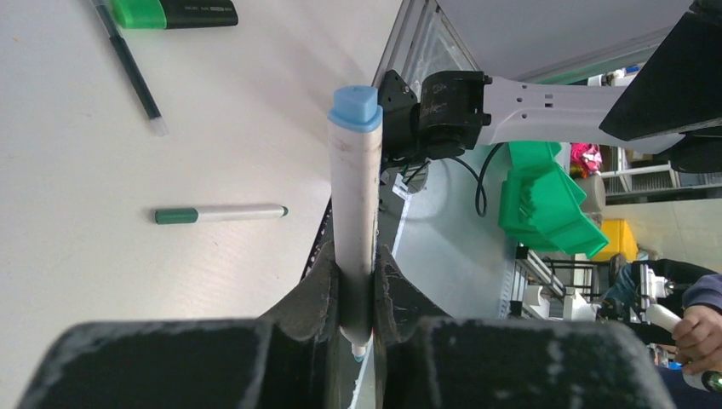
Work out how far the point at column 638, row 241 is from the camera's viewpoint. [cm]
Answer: 401.7 cm
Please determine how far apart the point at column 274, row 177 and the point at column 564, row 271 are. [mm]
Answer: 3540 mm
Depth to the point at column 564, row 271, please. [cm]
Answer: 329.2 cm
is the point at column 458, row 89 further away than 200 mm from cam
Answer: Yep
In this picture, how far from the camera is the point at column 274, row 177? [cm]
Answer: 37.9 cm
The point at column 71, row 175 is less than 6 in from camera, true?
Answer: Nope
